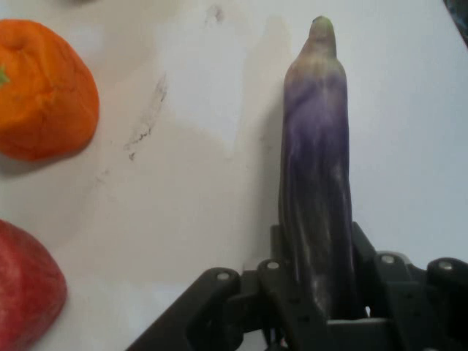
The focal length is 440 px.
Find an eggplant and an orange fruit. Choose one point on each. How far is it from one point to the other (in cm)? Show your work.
Eggplant: pixel (316, 219), depth ~ 16.1 cm
Orange fruit: pixel (49, 98), depth ~ 19.7 cm
Difference in the image plane ~ 12.2 cm
Depth difference = 19.7 - 16.1 = 3.6 cm
Distance = sqrt(difference in the image plane**2 + depth difference**2) = sqrt(12.2**2 + 3.6**2) = 12.7 cm
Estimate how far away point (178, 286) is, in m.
0.228
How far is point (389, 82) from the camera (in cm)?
25.3
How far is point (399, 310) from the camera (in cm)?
10.4
